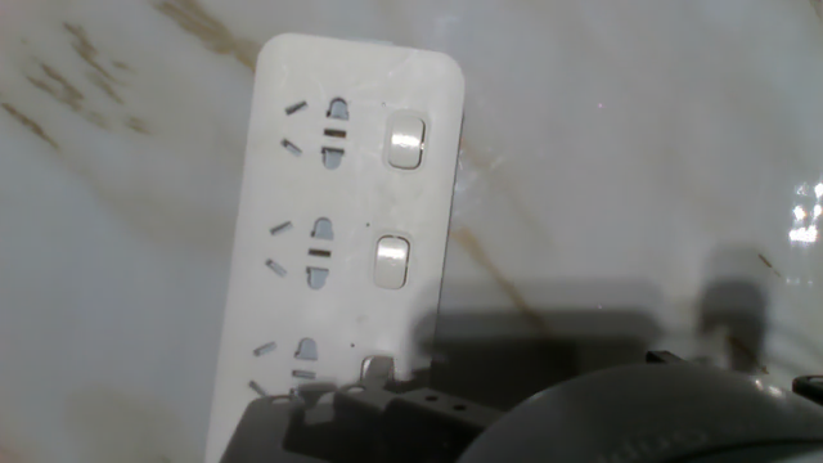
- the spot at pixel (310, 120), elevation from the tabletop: 1.2 inches.
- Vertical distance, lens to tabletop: 9.1 inches.
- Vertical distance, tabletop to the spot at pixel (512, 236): 0.0 inches.
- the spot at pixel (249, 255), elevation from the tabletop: 1.1 inches.
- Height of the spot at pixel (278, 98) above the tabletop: 1.2 inches.
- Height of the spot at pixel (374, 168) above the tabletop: 1.1 inches.
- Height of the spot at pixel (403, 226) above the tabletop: 1.1 inches.
